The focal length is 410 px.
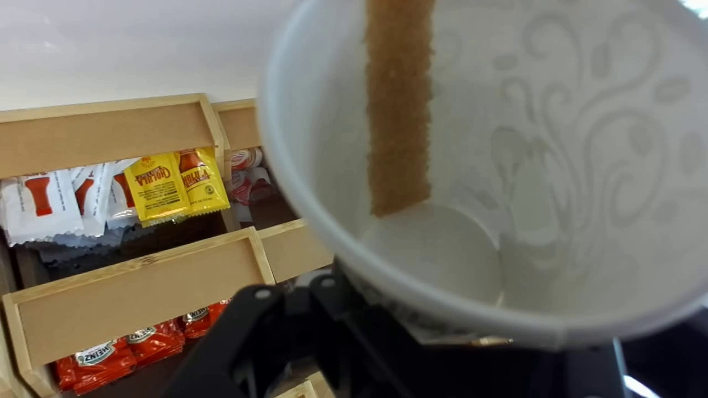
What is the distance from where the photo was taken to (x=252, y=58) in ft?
1.146

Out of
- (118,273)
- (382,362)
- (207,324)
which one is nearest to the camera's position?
(382,362)

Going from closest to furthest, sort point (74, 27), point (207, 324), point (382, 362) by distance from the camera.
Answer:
point (382, 362), point (74, 27), point (207, 324)

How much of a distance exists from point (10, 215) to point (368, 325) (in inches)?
12.07

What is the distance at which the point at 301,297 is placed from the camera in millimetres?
118

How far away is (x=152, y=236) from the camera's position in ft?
1.336

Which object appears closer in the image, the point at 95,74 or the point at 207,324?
the point at 95,74

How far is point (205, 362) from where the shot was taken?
0.083 m

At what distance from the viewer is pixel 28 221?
11.08 inches

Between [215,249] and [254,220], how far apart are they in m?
0.168

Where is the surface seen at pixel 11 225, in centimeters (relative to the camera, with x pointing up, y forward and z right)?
(-1.6, 27.8, -23.6)

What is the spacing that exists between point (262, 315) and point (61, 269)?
14.87 inches

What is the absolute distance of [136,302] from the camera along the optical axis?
0.287 metres

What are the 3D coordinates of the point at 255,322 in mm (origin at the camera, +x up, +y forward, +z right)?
(-29, 98, -24)

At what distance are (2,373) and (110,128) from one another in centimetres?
18.1

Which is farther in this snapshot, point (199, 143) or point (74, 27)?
point (199, 143)

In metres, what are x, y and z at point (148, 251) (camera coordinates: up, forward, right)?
(-0.051, 0.416, -0.213)

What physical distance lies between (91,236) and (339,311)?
285mm

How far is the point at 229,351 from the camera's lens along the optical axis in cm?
8.6

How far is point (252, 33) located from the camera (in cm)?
32.2

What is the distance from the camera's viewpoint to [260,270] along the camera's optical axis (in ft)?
1.080

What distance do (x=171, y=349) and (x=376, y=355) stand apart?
0.908 ft

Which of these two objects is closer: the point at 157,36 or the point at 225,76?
the point at 157,36
